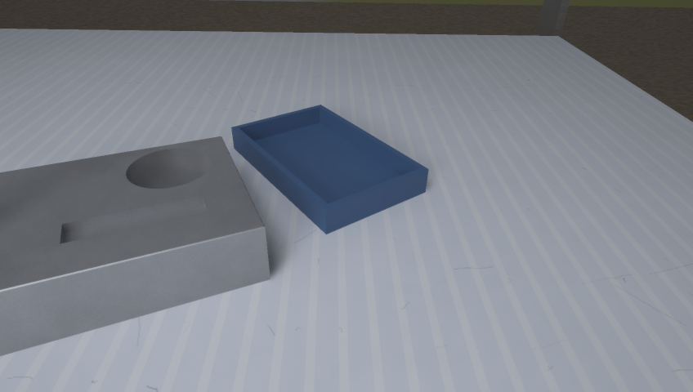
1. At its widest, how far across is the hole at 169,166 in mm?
46 mm
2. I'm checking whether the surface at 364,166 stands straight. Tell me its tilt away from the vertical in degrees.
90 deg
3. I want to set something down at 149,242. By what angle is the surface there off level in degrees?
0 deg
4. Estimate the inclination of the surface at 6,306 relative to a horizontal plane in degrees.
90 deg
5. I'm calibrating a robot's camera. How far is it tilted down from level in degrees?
34 deg
